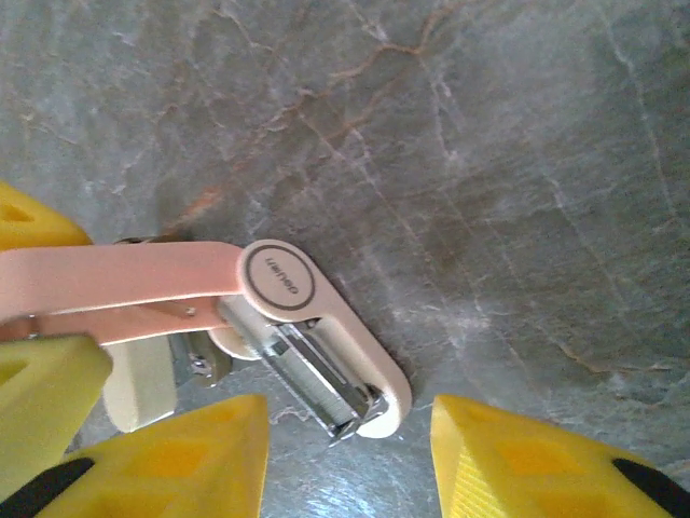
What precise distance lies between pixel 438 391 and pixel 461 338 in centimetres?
2.0

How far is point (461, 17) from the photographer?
82mm

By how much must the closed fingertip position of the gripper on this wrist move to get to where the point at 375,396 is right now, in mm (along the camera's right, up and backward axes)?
(7, -4, -25)

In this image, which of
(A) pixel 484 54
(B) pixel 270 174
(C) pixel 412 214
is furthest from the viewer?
(B) pixel 270 174

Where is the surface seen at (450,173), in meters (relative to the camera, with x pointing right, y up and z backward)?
(0.022, 0.018, -0.094)

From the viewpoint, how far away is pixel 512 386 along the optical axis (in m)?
0.103

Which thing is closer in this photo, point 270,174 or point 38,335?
point 38,335

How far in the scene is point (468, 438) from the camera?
0.229 ft

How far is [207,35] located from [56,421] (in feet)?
0.341

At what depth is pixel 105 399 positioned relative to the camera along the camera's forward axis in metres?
0.148

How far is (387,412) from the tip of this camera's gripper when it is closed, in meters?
0.030

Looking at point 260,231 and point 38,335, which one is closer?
point 38,335

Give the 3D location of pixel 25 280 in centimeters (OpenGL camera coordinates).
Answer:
(-6.3, -0.5, -8.1)

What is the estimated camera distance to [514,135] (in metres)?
0.084

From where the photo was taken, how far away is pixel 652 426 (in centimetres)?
8.8

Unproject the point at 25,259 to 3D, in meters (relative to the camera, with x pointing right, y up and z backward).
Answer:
(-0.064, -0.001, -0.083)

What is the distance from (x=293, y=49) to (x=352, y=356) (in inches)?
3.29

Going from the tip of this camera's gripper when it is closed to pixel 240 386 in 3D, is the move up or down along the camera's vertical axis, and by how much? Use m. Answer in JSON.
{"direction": "down", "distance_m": 0.019}

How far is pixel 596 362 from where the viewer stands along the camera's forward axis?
90mm

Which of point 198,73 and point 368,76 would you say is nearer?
point 368,76

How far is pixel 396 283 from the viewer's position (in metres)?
0.112

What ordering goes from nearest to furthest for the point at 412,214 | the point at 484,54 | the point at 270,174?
the point at 484,54
the point at 412,214
the point at 270,174

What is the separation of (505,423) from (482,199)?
0.046m

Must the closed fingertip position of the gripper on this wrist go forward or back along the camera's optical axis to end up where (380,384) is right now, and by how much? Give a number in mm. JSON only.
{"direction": "forward", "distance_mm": 24}

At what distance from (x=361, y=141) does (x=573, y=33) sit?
0.160 feet

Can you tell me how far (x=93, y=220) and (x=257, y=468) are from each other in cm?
16.4

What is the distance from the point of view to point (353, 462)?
0.148 m
